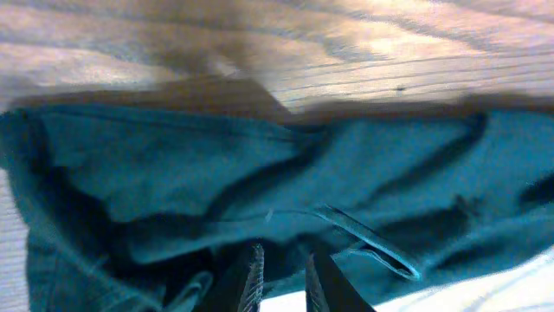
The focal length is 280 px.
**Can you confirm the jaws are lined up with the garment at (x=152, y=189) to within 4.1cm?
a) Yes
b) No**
b

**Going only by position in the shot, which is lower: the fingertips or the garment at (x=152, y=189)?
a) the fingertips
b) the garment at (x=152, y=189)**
a

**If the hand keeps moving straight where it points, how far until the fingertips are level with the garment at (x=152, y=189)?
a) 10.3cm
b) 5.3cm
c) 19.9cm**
b

